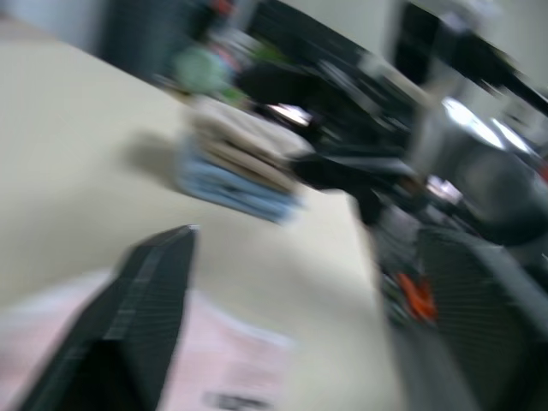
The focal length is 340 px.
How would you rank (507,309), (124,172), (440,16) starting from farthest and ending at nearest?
(124,172), (440,16), (507,309)

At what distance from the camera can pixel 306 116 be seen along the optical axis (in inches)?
9.09

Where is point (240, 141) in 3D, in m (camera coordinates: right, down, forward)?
(-0.037, -0.073, 0.383)

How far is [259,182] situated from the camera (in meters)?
0.410

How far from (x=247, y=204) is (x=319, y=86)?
0.704 feet

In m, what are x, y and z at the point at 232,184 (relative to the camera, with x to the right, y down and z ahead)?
(-0.048, -0.025, 0.397)

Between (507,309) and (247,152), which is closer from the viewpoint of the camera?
(507,309)

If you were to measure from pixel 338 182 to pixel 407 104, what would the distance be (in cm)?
7.9

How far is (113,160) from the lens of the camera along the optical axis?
37.4 cm

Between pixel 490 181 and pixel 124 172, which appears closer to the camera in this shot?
pixel 490 181

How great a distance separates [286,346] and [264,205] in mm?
191

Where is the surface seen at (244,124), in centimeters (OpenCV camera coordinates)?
(-3.8, -10.7, 44.4)

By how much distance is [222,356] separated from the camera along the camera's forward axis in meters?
0.218

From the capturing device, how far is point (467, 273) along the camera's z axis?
0.244 feet

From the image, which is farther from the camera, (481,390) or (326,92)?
(326,92)

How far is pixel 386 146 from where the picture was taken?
20.2 cm

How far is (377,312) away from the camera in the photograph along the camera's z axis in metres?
0.361

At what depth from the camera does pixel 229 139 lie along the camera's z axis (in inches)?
14.93

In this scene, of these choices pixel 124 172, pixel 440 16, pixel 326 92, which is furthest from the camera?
pixel 124 172

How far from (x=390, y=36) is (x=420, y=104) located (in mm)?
44

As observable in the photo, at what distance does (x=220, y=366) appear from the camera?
212 mm

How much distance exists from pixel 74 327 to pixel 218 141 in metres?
0.331

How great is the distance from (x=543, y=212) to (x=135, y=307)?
0.997 feet
